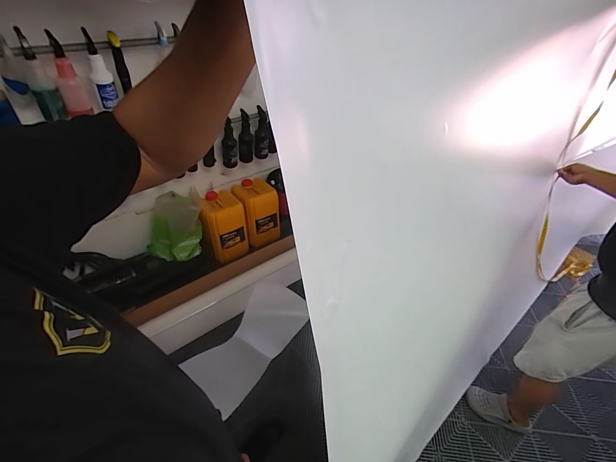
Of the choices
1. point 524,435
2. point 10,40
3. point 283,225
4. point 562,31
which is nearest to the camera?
point 562,31

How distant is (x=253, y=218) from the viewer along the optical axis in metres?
1.976

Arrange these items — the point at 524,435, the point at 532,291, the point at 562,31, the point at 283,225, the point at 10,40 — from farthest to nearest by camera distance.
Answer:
1. the point at 283,225
2. the point at 532,291
3. the point at 524,435
4. the point at 10,40
5. the point at 562,31

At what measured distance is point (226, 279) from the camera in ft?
5.755

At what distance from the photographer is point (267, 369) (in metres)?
1.530

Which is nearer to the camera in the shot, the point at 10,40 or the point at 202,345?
the point at 10,40

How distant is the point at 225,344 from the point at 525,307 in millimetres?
1636

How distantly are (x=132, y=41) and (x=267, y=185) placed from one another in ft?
3.327

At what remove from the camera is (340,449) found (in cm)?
84.4

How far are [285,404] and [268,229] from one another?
101.4cm

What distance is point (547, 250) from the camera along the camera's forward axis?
2.197 metres

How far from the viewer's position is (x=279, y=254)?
1878 mm

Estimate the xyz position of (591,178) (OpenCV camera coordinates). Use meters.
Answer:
(1.070, -0.198, 1.193)

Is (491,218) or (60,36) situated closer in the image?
(60,36)

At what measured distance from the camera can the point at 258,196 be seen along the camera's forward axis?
1945 millimetres

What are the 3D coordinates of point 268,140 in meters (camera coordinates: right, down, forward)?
(-0.230, -0.523, 1.889)

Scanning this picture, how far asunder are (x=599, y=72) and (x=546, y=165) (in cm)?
33.4

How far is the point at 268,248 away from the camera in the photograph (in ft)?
6.244

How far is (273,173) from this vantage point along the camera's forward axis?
6.962 ft

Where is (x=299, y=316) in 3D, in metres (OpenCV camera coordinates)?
(-0.044, 0.457, 1.702)

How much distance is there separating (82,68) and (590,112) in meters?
1.899

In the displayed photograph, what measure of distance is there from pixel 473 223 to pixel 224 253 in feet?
4.568

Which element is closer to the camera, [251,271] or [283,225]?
[251,271]
